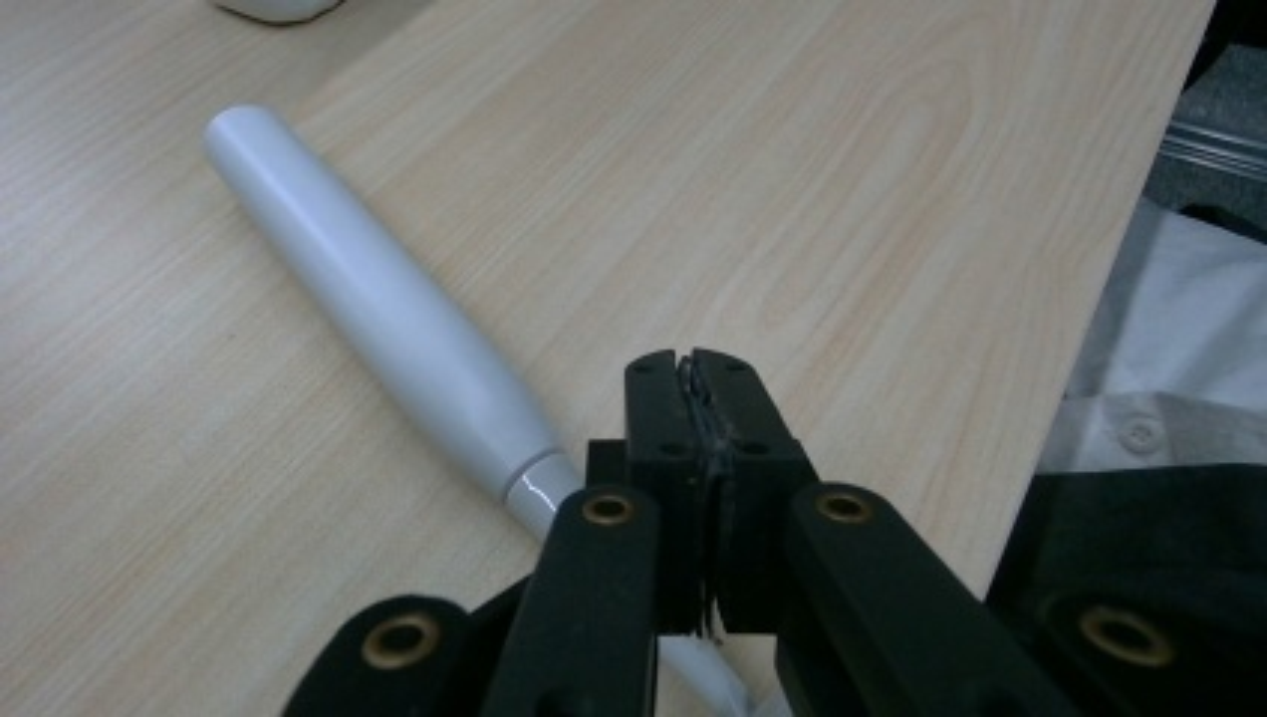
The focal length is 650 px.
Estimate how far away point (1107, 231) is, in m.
0.17
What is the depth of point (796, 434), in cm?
14.6
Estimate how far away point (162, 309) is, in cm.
17.8
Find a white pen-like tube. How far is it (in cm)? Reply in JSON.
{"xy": [375, 306], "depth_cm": 15.4}
